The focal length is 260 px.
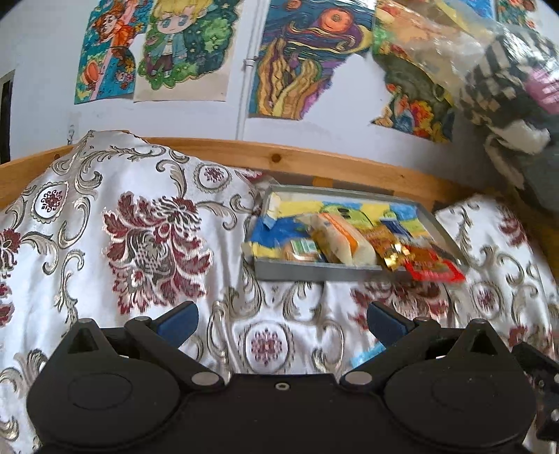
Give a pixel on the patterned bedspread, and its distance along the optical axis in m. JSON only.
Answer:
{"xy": [147, 224], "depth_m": 0.300}

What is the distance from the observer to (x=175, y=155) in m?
0.397

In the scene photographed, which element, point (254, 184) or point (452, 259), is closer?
point (452, 259)

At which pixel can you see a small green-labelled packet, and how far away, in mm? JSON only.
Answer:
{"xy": [302, 250], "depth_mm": 377}

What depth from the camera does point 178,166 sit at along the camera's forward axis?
1.267ft

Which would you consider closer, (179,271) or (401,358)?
(401,358)

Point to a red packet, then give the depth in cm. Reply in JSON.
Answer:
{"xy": [435, 267], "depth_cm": 32.7}

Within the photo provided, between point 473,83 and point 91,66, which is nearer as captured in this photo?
point 473,83

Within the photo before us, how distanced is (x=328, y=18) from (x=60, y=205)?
2.123ft

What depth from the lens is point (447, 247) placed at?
1.363ft

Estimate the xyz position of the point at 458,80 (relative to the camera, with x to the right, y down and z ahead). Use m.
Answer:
(0.334, -0.305, 0.341)

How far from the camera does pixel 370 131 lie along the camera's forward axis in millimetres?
552

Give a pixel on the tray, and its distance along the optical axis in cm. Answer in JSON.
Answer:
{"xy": [314, 271], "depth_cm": 34.8}

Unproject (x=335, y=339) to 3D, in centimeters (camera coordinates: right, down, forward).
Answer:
(6.1, 11.4, 28.2)

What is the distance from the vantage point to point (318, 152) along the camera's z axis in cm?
52.1

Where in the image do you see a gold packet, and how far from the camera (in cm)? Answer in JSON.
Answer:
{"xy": [391, 249], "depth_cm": 35.7}

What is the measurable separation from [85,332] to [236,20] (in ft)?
2.174

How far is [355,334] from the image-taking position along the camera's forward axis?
296mm

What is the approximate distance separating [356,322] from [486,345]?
253 millimetres

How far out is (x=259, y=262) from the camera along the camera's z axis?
1.125 feet

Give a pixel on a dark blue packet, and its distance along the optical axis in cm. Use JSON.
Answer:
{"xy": [397, 225], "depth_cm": 47.5}

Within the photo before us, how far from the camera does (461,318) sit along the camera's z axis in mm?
300

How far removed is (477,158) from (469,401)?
0.760m
